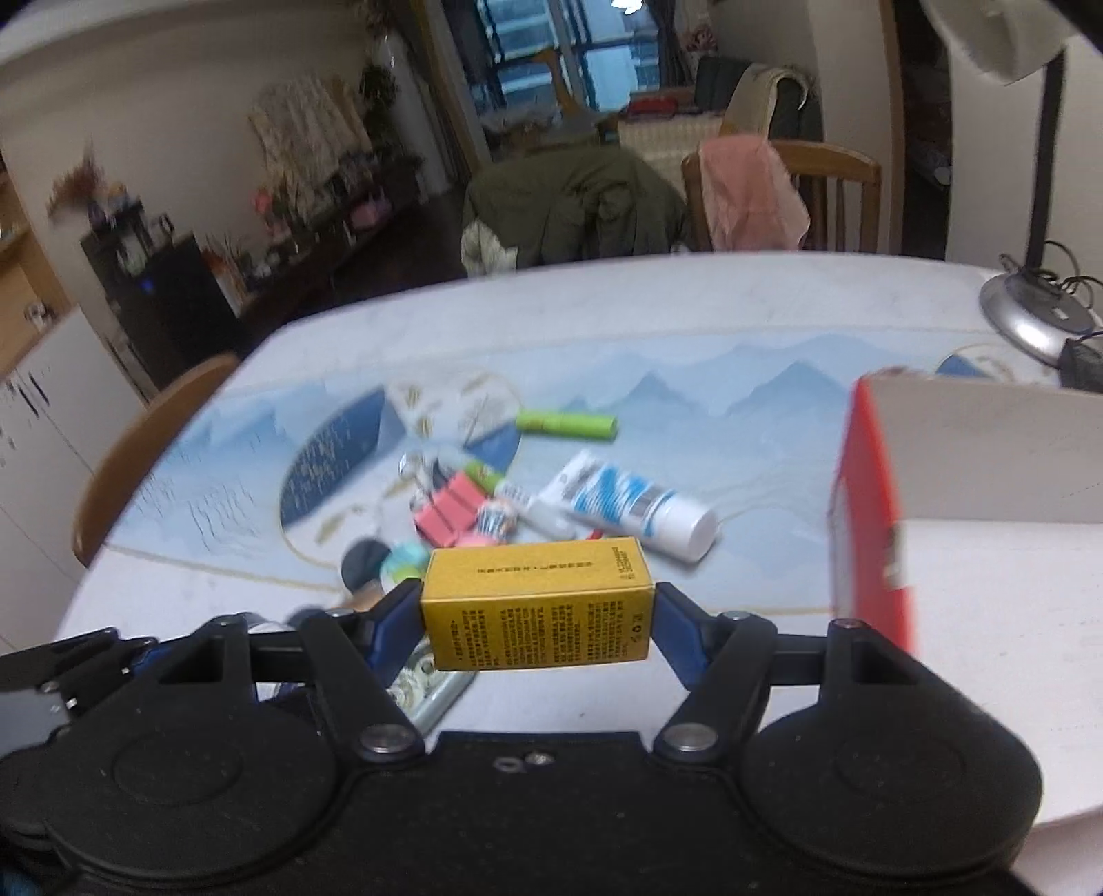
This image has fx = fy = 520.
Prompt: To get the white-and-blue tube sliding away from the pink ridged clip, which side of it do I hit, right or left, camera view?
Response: left

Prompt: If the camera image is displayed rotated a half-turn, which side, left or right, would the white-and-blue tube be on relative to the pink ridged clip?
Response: left

